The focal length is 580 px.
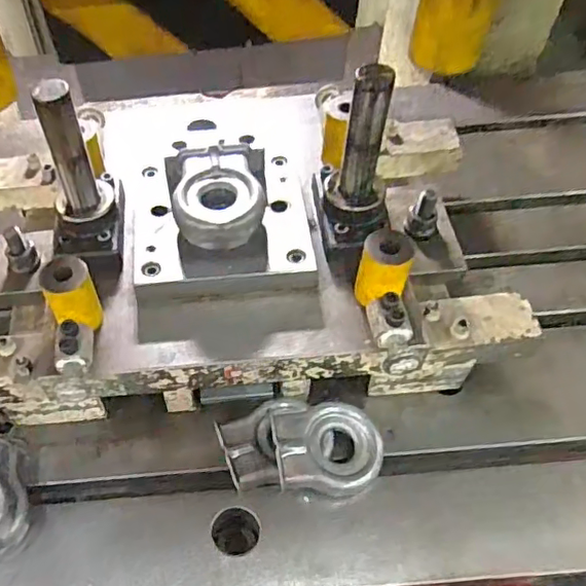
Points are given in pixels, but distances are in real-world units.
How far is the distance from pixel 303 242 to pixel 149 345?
20.8cm

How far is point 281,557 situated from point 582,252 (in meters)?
0.543

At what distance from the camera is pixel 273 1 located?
0.431 meters

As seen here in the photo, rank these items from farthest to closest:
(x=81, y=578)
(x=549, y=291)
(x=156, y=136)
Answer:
(x=156, y=136), (x=549, y=291), (x=81, y=578)

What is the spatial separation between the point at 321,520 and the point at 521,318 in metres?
0.309

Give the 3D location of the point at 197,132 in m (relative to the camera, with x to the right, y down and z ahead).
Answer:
(-0.163, -0.258, 1.008)

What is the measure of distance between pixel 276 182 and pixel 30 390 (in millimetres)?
377

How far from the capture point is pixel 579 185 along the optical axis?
98.9 centimetres

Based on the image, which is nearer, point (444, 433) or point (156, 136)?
point (444, 433)

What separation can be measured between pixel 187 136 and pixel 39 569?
718 mm

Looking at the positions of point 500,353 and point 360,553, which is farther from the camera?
point 500,353

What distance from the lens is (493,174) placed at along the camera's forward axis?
3.433 ft

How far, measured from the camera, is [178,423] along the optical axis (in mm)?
661

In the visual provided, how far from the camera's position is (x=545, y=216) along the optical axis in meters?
0.901

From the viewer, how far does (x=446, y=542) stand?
60.4 cm

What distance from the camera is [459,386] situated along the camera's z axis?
69.5 cm

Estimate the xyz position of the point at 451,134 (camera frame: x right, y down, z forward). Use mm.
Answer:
(208, -205, 871)

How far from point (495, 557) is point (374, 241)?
35.4 centimetres

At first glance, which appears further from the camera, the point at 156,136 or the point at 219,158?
the point at 156,136

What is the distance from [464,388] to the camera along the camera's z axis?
2.321 ft

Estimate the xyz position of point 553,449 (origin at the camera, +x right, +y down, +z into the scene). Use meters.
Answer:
(0.285, 0.178, 0.665)

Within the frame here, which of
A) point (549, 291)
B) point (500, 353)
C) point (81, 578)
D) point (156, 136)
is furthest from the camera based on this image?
point (156, 136)

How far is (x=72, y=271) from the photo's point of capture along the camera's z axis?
1.877 ft
